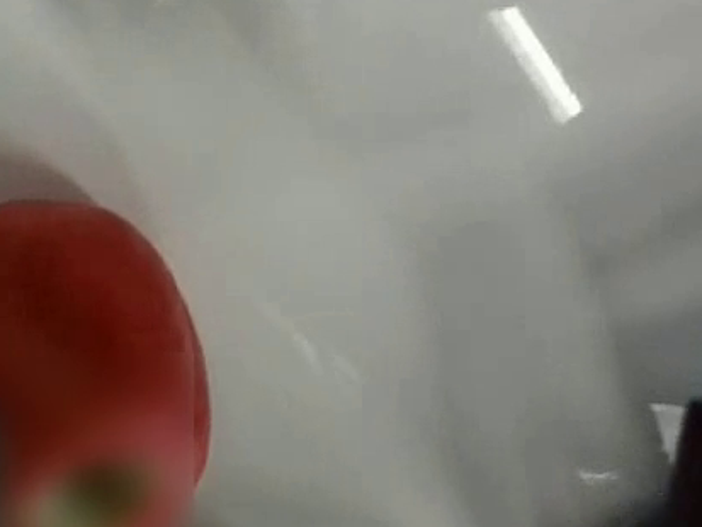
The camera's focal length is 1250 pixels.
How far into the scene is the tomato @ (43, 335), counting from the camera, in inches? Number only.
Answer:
9.1
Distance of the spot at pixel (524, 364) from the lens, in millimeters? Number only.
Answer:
329
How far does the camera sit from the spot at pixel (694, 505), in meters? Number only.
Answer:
0.165
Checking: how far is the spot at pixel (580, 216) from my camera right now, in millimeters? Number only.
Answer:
299
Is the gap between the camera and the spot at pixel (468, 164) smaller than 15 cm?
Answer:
No.
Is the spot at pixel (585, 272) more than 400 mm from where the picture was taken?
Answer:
No.
